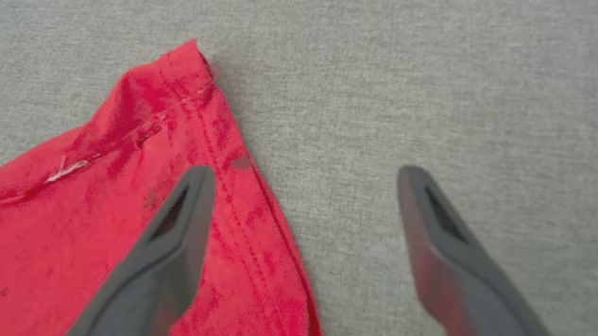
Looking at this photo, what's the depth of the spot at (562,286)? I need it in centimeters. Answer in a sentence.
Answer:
From where the picture was taken, the spot at (562,286) is about 15.1 centimeters away.
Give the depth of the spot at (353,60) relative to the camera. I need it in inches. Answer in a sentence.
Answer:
The distance from the camera to the spot at (353,60) is 7.7 inches.
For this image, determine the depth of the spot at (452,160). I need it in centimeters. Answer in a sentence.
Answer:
The camera sees the spot at (452,160) at a depth of 17.2 centimeters.
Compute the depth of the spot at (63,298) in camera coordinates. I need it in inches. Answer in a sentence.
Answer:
Measured from the camera, the spot at (63,298) is 7.0 inches away.
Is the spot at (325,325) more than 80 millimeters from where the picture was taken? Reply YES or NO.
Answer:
YES
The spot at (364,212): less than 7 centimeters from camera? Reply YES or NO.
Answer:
NO
